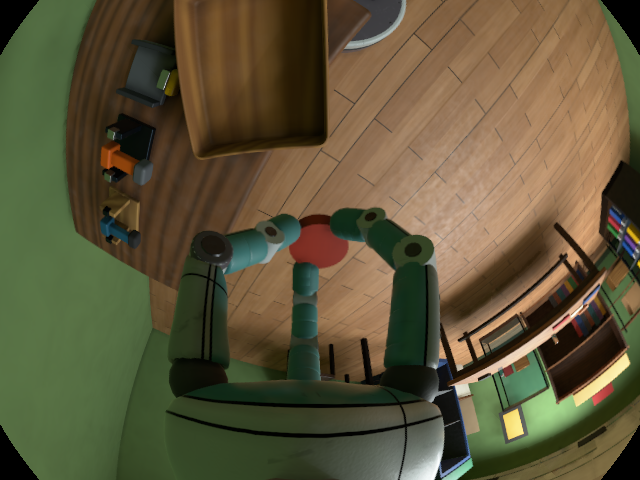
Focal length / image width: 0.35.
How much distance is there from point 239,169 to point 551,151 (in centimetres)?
223.5

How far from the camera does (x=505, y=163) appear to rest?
44.82 inches

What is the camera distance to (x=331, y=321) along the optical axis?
2271mm

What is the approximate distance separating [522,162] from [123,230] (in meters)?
2.199

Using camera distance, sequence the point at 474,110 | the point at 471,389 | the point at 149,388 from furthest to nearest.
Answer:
the point at 471,389, the point at 149,388, the point at 474,110

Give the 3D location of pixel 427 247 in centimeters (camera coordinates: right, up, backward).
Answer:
(3.5, -0.2, -6.7)

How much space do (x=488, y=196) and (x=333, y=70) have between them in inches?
54.26

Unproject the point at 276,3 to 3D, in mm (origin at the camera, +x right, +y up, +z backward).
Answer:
(-68, 368, -200)

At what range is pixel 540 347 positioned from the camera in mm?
2256

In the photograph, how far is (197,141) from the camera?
30.3 centimetres

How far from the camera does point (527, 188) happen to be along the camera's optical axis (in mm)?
1249

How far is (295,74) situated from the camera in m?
0.286

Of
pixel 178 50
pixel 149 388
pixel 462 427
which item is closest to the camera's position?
pixel 178 50

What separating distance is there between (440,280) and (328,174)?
1.507 m

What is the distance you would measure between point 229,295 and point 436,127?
7.000 ft

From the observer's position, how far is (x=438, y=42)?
0.716 m

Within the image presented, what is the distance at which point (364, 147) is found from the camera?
44.76 inches

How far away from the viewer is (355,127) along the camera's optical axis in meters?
1.064

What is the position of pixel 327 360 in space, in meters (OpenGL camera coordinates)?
(0.115, -1.853, -3.080)

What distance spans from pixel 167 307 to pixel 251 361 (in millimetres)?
1696

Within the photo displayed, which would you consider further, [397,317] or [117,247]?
[117,247]

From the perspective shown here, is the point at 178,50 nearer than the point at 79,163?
Yes

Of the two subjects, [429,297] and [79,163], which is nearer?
[429,297]
